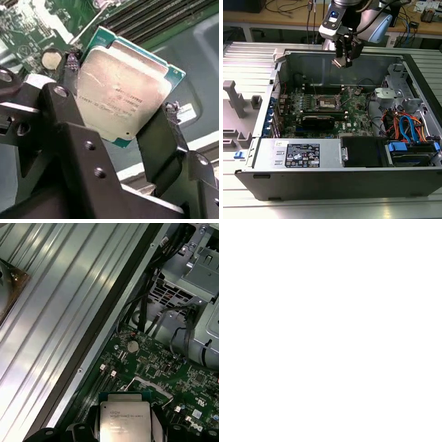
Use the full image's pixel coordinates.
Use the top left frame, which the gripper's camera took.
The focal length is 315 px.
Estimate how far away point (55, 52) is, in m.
0.298
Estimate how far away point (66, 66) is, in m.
0.141
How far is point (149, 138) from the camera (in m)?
0.152
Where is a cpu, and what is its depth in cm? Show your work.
Position in the image: (128, 96)
Endpoints: (79, 68), (154, 111)
Size in the image = sqrt((154 - 79)**2 + (111 - 68)**2) = 86 px
True size ~ 4.3 cm
Depth = focal length * true size / size in the image = 315 * 4.3 / 86 = 15.8 cm
